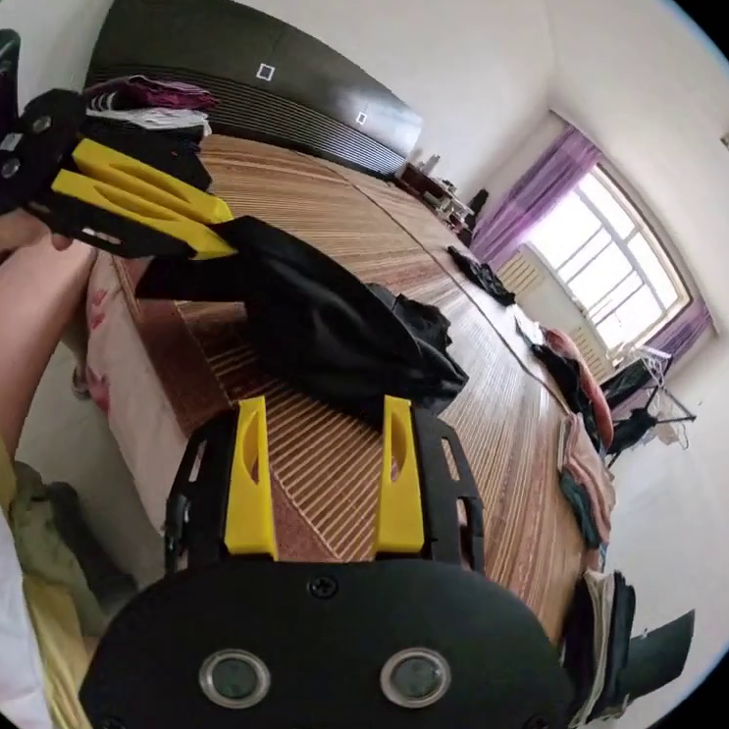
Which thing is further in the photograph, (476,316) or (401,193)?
(401,193)

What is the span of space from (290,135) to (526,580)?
2.154 m

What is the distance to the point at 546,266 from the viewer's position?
408.9cm

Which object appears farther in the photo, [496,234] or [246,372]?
[496,234]

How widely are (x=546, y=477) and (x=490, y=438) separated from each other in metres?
0.307

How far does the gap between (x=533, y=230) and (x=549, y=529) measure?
4.920 m

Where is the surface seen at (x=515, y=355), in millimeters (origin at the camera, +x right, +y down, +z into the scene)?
(684, -39, 1167)

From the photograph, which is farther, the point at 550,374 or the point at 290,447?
the point at 550,374

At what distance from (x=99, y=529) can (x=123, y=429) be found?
0.663m

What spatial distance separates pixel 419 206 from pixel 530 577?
2.368 metres

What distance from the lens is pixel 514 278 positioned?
446.0 centimetres

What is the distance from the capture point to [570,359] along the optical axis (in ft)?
4.406

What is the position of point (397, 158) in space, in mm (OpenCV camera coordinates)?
(358, -1861, 2134)

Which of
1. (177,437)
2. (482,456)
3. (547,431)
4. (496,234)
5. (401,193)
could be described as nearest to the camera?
(177,437)

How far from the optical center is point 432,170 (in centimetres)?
249.7

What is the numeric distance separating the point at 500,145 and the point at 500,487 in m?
4.750

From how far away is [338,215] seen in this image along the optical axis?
91.9cm

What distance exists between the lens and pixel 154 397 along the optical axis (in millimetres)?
282

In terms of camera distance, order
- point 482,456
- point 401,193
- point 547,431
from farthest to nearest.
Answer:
point 401,193 → point 547,431 → point 482,456

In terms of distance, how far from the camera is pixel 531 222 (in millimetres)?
3862

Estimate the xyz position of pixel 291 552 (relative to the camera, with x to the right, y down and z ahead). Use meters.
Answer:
(-0.080, 0.223, 0.277)

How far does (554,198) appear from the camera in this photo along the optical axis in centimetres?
351.8

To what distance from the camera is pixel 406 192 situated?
2.377m
